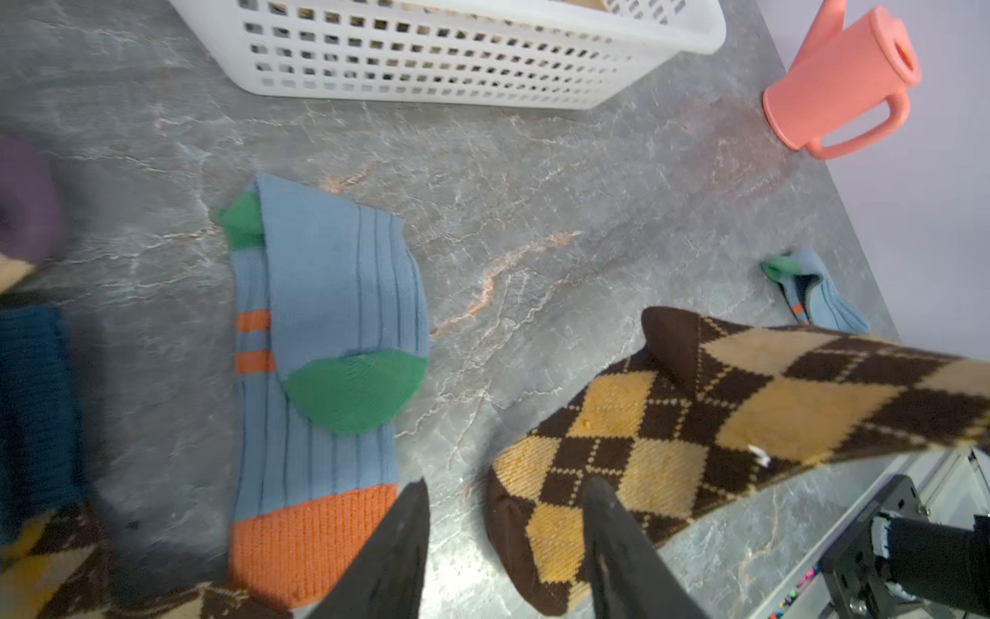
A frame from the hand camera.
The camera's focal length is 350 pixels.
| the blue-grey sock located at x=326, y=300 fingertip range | 5.3 inches. |
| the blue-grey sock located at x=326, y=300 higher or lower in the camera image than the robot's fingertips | Higher. |
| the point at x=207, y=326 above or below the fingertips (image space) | Above. |
